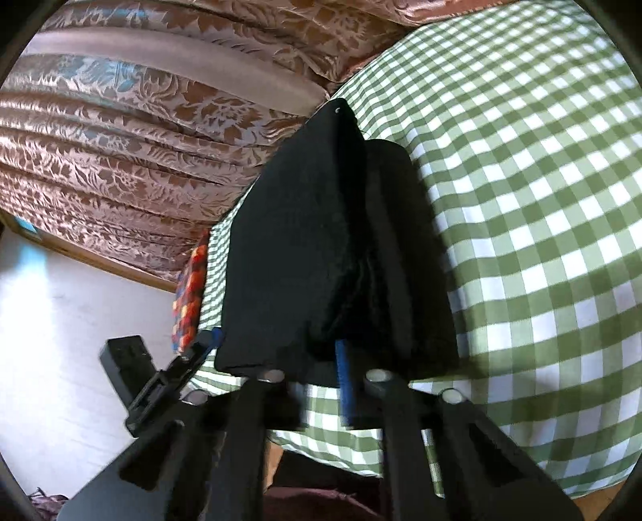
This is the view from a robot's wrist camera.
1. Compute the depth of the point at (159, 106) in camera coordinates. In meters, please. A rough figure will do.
0.34 m.
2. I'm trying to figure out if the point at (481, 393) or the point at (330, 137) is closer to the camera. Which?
The point at (481, 393).
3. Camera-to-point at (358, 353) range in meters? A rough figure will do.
0.10 m.
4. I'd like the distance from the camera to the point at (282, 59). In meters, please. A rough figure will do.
0.32 m.
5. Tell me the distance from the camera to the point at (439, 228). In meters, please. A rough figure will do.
0.17 m.
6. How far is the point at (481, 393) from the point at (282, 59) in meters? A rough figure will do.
0.52 m.
